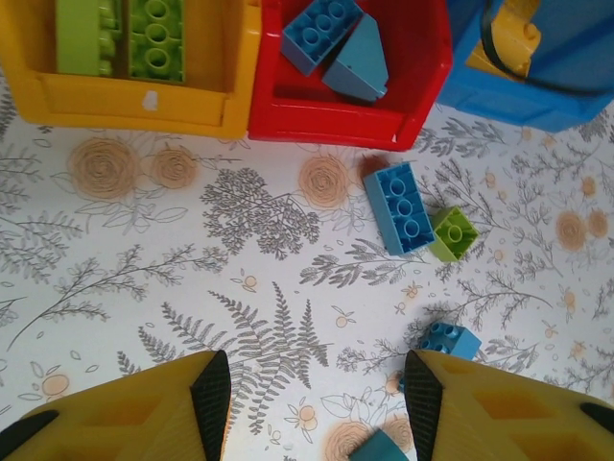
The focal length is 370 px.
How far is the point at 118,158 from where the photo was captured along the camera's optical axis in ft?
0.772

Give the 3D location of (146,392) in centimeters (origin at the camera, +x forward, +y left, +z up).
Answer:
(7.0, 3.1, -3.0)

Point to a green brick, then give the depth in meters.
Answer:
[453,233], 0.295 meters

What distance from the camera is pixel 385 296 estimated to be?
0.288 meters

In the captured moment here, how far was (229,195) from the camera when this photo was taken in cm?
25.6

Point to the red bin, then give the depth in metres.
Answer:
[336,120], 0.244 metres

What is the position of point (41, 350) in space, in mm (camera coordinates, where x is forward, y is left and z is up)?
(211, 154, -68)

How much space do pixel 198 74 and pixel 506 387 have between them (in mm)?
256

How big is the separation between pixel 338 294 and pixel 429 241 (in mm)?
78

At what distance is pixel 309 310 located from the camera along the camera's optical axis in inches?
10.50

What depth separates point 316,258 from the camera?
0.272 m

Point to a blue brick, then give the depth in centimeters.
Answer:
(398, 207), 27.4 centimeters

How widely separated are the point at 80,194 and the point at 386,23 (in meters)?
0.248

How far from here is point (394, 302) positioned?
0.951 ft

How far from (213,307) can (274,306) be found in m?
0.041

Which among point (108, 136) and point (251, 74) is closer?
point (251, 74)

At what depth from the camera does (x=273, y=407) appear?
0.824 feet

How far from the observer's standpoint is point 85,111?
0.201 m

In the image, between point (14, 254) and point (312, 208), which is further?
point (312, 208)

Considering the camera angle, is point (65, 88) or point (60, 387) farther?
point (60, 387)

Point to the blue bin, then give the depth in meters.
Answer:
(518, 101), 0.285 meters
